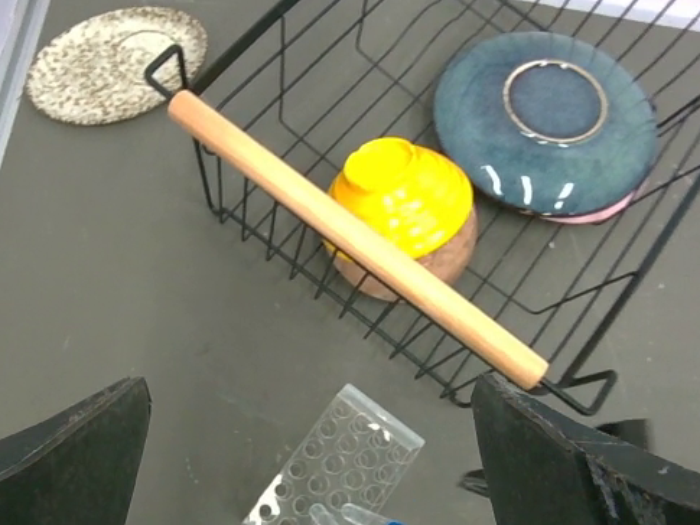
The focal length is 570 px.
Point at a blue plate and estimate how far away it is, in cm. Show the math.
Location: (543, 118)
Edge pixels: (444, 72), (647, 174)
Size in pixels = √((647 - 444)² + (174 - 72)²) = 227 px
True size ≈ 20.8 cm
Depth = focal length · true size / size in pixels = 570 · 20.8 / 227 = 52.2 cm
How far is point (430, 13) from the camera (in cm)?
58.9
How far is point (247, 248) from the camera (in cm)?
50.2
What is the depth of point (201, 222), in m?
0.504
